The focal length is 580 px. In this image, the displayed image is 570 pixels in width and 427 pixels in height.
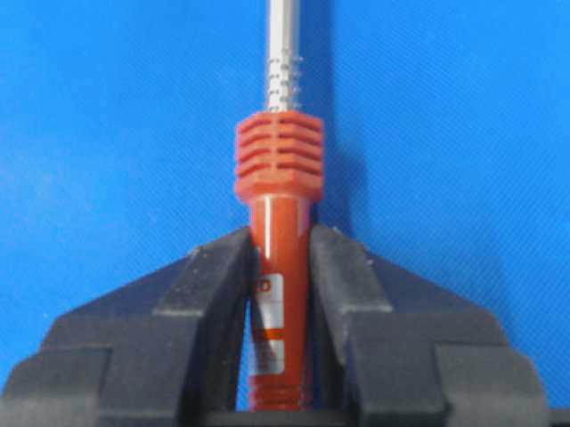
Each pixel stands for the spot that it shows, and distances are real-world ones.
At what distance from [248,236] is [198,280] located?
0.05 metres

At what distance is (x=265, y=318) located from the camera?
144 mm

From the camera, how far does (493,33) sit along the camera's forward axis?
15.9 centimetres

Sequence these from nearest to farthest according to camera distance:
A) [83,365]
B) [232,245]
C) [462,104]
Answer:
[83,365] < [232,245] < [462,104]

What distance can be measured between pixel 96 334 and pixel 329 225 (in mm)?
85

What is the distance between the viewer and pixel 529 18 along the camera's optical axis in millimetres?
158

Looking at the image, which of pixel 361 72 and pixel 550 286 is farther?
pixel 361 72

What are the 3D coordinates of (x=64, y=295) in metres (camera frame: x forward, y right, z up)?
(0.165, -0.062, -0.021)

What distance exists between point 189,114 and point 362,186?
5.7cm

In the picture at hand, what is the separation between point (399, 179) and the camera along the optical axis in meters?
0.15

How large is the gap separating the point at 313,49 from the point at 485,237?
7.3cm

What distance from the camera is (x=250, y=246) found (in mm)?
147

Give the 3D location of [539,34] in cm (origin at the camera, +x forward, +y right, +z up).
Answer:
(15.6, 7.0, 5.1)

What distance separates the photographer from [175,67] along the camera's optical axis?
17.8 cm

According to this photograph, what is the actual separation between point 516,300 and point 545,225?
2.0cm

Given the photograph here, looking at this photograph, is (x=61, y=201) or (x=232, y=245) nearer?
(x=232, y=245)

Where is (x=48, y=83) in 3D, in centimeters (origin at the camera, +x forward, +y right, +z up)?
(18.7, -7.5, 4.5)

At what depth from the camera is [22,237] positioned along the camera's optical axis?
173 mm

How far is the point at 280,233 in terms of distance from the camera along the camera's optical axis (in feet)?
0.48

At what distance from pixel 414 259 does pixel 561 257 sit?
35mm

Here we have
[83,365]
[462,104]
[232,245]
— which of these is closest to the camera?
[83,365]

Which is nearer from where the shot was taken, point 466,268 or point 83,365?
point 83,365

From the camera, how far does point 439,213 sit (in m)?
0.15
